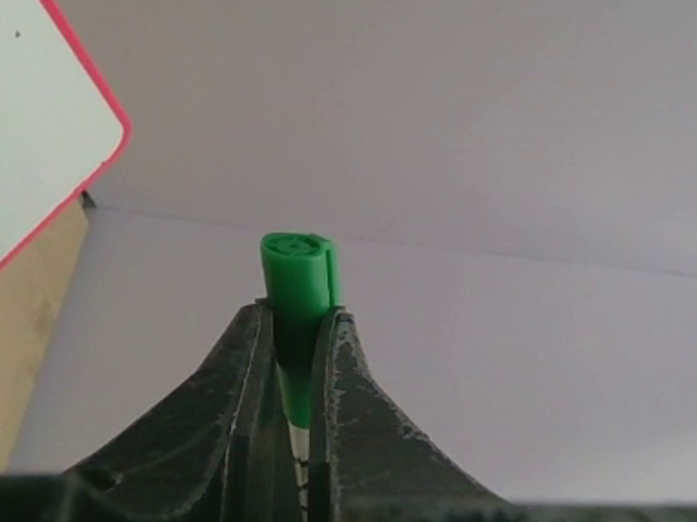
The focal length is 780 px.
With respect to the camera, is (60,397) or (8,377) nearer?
(8,377)

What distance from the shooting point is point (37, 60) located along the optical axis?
409mm

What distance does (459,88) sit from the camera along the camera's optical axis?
0.71 m

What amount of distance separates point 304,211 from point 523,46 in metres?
0.38

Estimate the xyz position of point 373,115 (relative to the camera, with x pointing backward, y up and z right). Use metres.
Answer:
(-0.766, 0.145, 0.025)

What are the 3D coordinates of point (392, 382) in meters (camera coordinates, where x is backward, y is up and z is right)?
(-0.931, -0.141, 0.051)

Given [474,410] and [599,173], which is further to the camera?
[474,410]

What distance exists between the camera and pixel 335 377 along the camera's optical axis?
4.19 inches

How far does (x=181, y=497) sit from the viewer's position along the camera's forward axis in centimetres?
6.6

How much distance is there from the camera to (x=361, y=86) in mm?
730

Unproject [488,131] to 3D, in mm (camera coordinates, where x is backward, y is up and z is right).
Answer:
(-767, 128, 138)

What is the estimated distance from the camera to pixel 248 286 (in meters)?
0.99

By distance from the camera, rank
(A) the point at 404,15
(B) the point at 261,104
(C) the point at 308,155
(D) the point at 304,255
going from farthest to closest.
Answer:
(C) the point at 308,155, (B) the point at 261,104, (A) the point at 404,15, (D) the point at 304,255

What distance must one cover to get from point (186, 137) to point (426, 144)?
0.860 feet

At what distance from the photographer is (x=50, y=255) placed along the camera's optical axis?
0.89 metres

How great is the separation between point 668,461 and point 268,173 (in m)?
0.55

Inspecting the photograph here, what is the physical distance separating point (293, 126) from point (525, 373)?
0.40 m

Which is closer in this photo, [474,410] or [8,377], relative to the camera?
[8,377]

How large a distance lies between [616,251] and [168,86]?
561mm

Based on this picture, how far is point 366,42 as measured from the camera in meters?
0.68

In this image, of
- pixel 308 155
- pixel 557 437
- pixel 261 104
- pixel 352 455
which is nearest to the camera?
pixel 352 455

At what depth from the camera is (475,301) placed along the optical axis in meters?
0.98

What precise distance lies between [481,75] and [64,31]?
39.5cm
